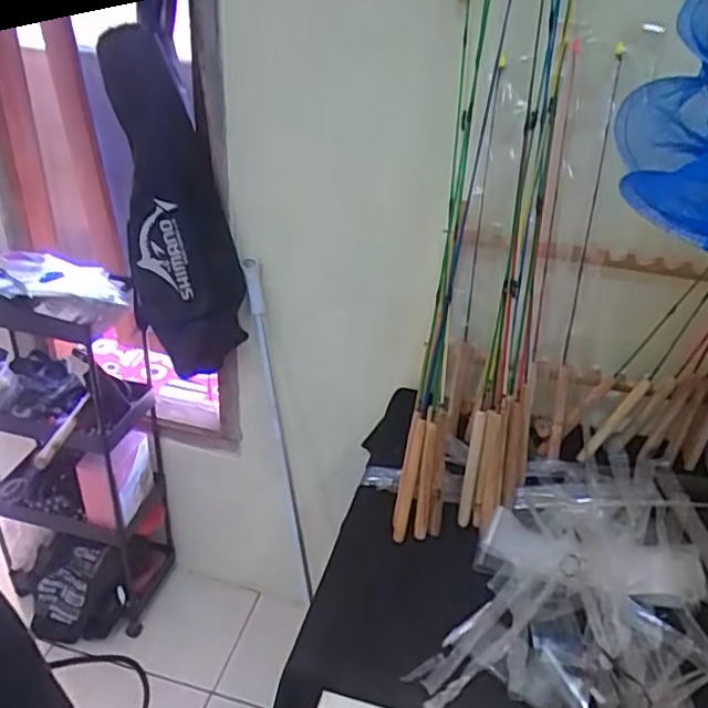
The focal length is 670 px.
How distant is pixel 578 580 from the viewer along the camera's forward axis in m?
0.872

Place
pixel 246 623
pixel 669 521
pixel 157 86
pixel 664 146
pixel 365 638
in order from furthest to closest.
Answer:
pixel 246 623, pixel 157 86, pixel 669 521, pixel 365 638, pixel 664 146

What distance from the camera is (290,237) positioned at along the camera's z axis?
1599mm

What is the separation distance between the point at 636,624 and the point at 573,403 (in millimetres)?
380

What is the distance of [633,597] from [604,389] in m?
0.338

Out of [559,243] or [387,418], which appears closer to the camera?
[559,243]

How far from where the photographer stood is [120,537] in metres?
1.411

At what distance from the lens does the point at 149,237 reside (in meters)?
1.114

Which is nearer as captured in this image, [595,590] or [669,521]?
[595,590]

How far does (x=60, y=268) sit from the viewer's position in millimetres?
1279

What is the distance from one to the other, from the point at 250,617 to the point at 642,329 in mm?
1119

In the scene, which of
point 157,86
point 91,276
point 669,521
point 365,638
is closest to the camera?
point 365,638

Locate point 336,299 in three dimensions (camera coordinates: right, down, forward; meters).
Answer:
(-0.036, -0.115, 1.419)

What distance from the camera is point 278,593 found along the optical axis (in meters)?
1.634

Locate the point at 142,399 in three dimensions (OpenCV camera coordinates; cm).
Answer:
(-45.3, 9.8, 144.2)

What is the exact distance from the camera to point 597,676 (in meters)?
0.780

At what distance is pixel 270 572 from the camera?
1.595m

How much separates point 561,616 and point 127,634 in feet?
3.540

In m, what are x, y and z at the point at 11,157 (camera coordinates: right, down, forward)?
(-0.640, -0.367, 1.260)

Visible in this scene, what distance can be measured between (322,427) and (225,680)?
59.8 centimetres

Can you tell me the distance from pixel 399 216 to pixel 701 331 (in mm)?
514

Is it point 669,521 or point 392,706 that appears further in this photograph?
point 669,521

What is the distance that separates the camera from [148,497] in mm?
1590
